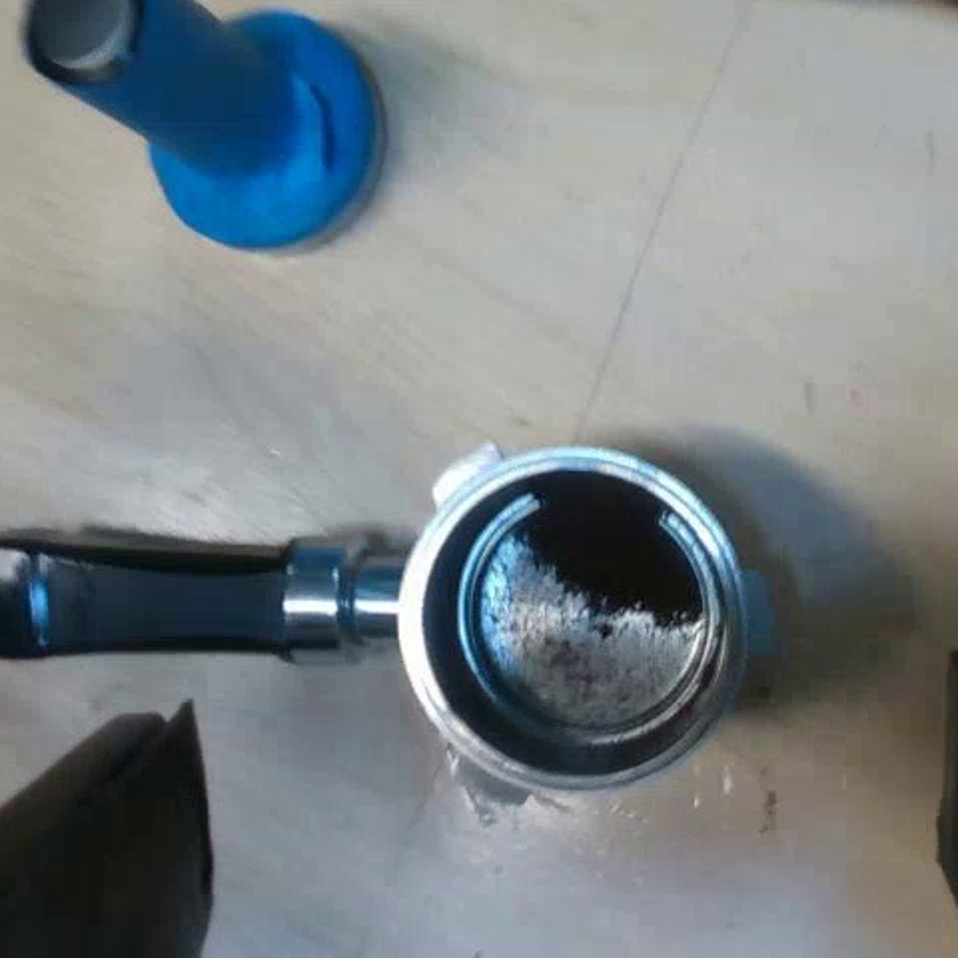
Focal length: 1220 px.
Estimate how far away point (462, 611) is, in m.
0.224
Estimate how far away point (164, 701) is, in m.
0.267
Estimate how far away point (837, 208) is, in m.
0.234
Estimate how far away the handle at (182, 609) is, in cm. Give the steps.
Physical span ≈ 2.3 cm
Opposite edges: (182, 541), (183, 648)
Span in the image = sqrt((183 - 182)^2 + (648 - 541)^2) = 107 px
Depth = focal length * physical span / span in the image = 1220 * 2.3 / 107 = 26.2 cm
